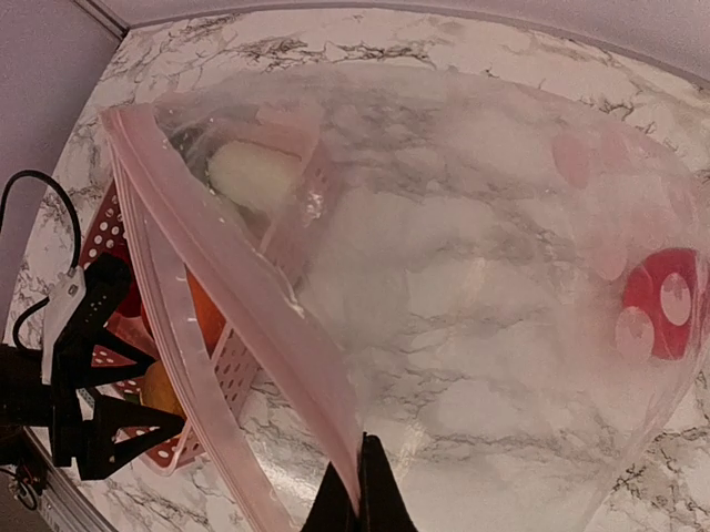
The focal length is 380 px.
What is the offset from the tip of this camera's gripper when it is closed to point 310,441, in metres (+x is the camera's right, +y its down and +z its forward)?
(-0.031, 0.098, 0.202)

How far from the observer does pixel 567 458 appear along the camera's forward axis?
0.232 m

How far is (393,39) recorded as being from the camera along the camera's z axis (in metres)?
0.356

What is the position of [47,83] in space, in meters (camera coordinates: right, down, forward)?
(-0.550, -0.330, 0.499)

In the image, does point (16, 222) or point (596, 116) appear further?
point (16, 222)

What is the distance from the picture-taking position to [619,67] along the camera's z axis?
0.274m

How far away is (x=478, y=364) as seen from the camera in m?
0.270

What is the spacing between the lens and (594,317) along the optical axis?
0.815ft

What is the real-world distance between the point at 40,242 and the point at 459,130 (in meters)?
0.637

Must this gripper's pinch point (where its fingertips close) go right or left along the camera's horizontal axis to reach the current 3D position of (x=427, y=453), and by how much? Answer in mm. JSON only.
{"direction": "right", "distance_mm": 62}

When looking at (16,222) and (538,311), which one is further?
(16,222)

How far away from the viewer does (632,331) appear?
0.772 feet

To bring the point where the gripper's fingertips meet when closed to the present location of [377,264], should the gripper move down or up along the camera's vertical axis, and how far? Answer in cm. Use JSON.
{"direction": "up", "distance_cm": 5.1}

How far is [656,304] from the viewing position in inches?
9.15

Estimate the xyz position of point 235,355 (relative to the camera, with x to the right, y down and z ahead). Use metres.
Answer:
(-0.083, 0.070, 0.275)

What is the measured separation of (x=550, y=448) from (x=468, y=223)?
0.623 ft

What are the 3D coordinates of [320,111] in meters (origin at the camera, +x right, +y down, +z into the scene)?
(-0.026, -0.151, 0.361)

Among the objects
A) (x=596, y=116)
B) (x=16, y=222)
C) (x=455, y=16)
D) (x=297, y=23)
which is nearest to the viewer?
(x=596, y=116)

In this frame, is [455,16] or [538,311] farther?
[455,16]

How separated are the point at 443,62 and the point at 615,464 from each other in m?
0.388

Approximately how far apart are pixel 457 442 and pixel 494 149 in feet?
0.789

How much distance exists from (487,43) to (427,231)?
0.685 feet

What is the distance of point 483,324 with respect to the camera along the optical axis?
10.84 inches

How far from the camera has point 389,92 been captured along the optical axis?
34.2 centimetres

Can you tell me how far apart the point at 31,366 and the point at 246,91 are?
1.157 feet

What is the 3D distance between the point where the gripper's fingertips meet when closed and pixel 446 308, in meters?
0.208

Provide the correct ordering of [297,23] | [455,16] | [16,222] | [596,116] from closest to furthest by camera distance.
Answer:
[596,116], [455,16], [297,23], [16,222]
